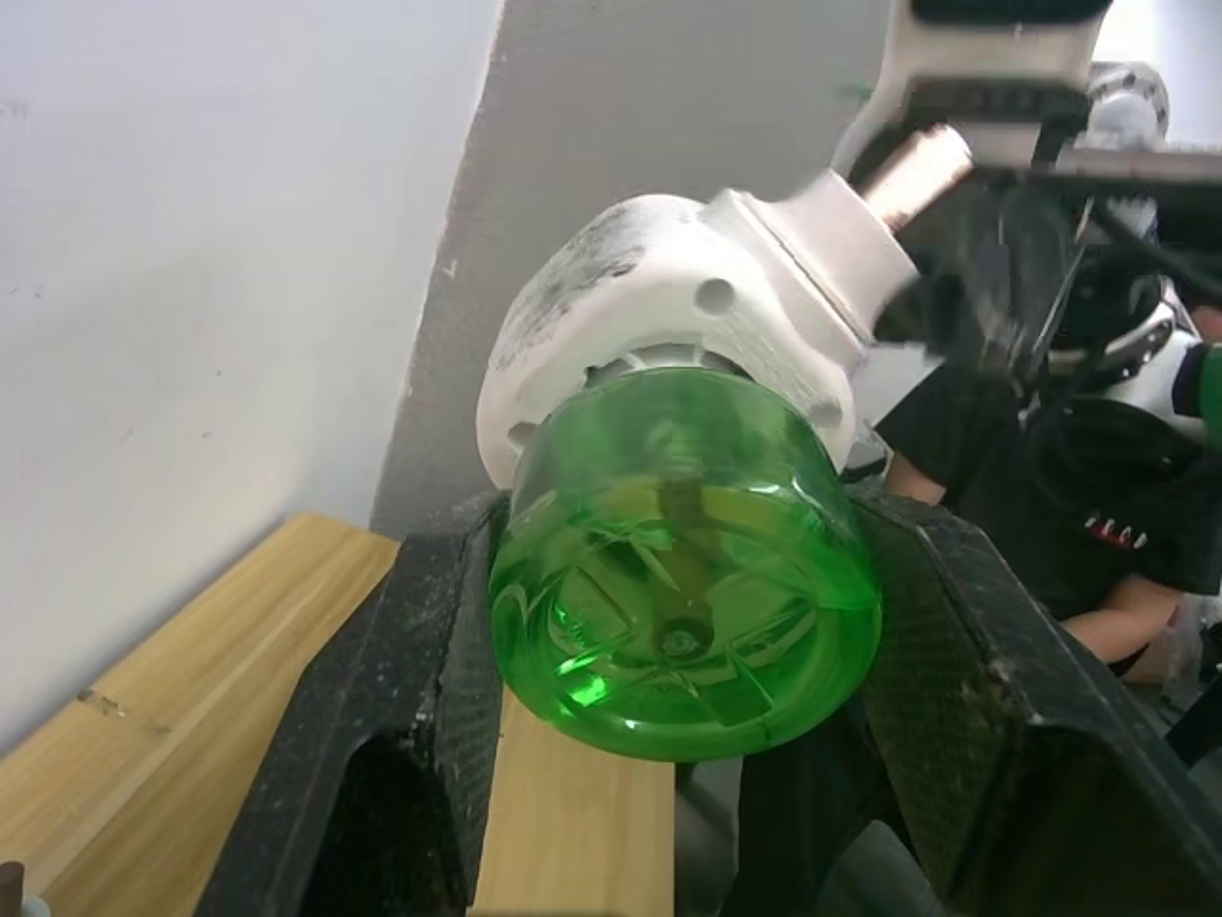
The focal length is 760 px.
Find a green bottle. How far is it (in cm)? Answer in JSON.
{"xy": [684, 593], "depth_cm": 8.2}
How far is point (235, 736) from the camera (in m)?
0.356
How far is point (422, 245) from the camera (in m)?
0.640
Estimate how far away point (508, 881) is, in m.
0.337
